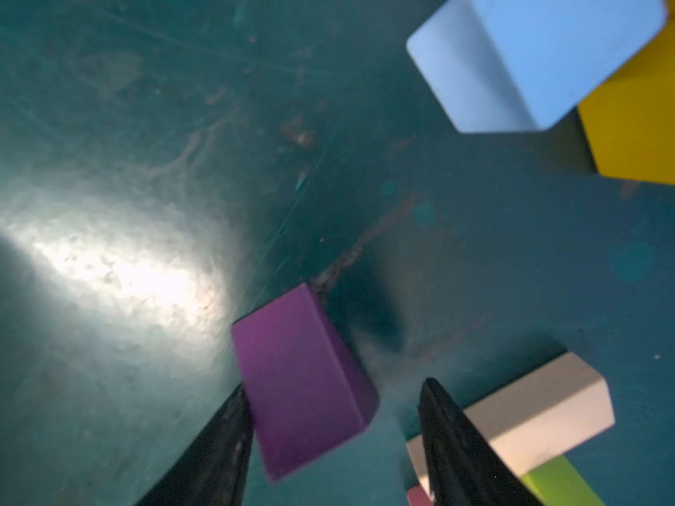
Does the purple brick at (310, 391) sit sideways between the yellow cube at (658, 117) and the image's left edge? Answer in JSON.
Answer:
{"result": "yes"}
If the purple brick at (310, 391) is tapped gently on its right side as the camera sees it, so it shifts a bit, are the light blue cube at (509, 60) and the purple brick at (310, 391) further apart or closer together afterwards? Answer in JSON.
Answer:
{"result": "further apart"}
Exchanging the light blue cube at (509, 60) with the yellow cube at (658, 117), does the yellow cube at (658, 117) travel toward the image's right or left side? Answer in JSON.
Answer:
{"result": "left"}
